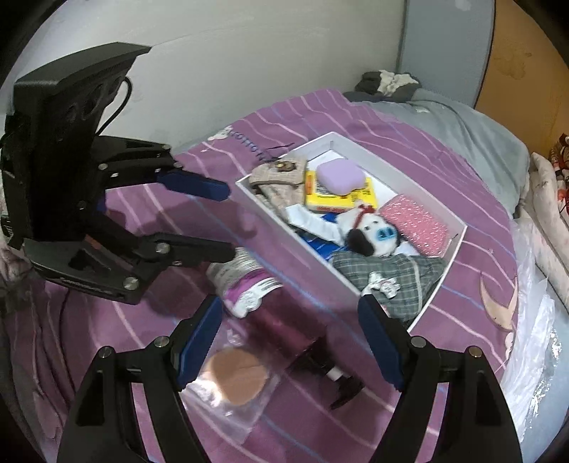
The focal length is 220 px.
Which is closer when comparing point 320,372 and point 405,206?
point 320,372

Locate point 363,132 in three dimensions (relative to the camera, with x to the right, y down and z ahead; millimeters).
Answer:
(139, -200, 358)

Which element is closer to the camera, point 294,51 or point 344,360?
point 344,360

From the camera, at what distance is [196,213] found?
253 millimetres

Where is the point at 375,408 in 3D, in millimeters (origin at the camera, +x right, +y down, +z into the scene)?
(77, 152, 140)

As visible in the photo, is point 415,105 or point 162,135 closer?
point 162,135

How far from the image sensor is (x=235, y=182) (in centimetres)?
29.3

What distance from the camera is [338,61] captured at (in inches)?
22.18

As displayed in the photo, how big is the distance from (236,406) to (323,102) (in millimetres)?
560

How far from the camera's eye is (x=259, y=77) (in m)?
0.466

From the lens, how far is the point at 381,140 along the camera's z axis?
34.8cm

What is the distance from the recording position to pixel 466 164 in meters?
0.353

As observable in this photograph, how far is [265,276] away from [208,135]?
0.469 metres

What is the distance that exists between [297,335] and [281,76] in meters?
0.645

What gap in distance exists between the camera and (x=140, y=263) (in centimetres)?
9.3

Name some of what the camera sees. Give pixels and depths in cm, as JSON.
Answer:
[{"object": "pink glitter pouch", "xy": [413, 221], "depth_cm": 24.9}, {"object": "white box", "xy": [459, 228], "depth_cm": 23.7}, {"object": "white plush toy", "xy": [373, 235], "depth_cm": 20.4}, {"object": "pink pump bottle", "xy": [270, 313], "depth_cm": 17.0}, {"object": "green plaid pouch", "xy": [391, 274], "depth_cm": 18.1}, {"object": "beige plaid pouch", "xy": [281, 178], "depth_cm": 25.7}]

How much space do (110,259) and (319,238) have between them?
21.4 cm

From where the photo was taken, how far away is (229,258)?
133mm
